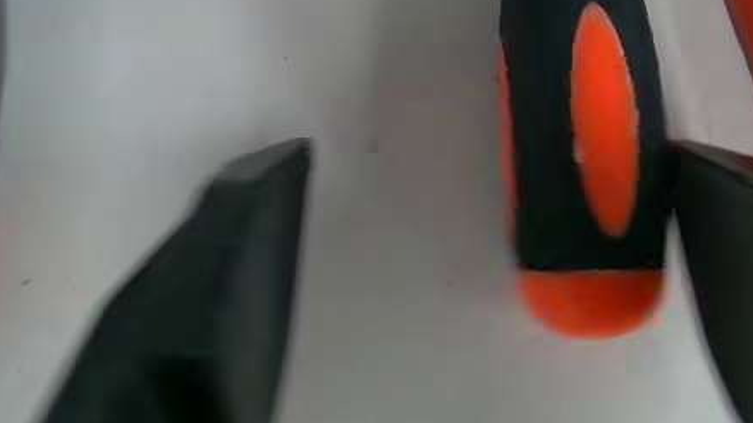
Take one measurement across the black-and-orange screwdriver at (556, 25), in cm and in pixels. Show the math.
Real size ≈ 2.0 cm
Opposite edges: (501, 28), (647, 21)
Size in the image = √((647 - 501)² + (28 - 21)²) = 146 px
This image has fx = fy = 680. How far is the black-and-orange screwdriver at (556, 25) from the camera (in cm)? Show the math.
Distance = focal length · real size / size in the image = 680 · 2.0 / 146 = 9.3 cm
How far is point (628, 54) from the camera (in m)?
0.090
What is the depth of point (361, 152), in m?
0.110
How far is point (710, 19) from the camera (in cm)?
12.3
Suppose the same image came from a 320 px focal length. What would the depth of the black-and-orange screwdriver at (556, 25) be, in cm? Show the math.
Distance = focal length · real size / size in the image = 320 · 2.0 / 146 = 4.4 cm
